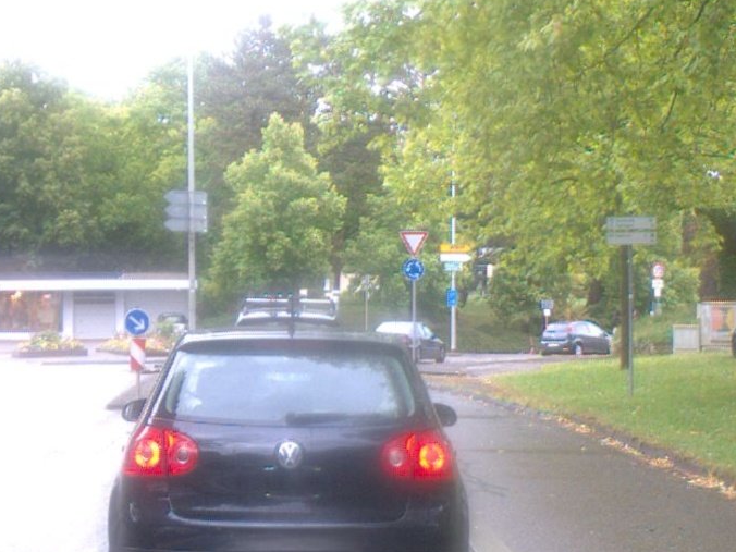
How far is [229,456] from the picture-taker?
770 cm

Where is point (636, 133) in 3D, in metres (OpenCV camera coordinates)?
(5.57, -2.83, 37.01)

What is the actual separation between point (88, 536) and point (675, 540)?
429 centimetres

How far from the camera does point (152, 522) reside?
25.3ft

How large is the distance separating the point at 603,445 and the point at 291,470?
602 inches

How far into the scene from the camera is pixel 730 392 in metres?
28.2

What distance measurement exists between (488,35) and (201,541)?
21975mm

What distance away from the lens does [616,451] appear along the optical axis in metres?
21.8

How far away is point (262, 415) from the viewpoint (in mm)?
9297

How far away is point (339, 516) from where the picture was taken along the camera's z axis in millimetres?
7699

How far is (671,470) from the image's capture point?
19.4 meters

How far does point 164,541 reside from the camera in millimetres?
7763

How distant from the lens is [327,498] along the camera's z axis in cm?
769

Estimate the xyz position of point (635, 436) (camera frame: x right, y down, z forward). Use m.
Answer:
(3.47, 1.99, 23.01)

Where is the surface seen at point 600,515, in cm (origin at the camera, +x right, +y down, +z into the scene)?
(192, 189, 1461)

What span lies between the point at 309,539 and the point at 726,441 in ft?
45.6

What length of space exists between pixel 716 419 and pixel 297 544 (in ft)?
55.1
